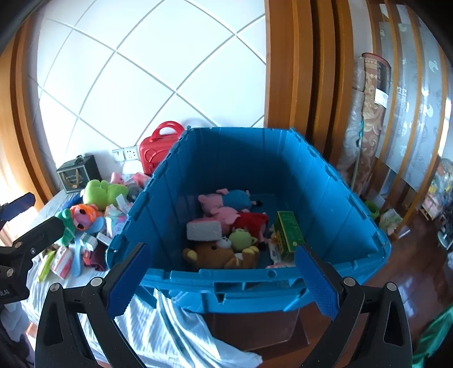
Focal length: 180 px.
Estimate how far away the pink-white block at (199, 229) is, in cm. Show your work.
Real size ≈ 9.1 cm
Edge pixels: (186, 229), (221, 229)
Size in the image = 221 − 186 = 35 px
Distance = focal length × real size / size in the image = 180 × 9.1 / 35 = 46.8 cm
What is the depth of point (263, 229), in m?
0.52
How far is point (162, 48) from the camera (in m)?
0.59
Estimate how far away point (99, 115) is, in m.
0.71
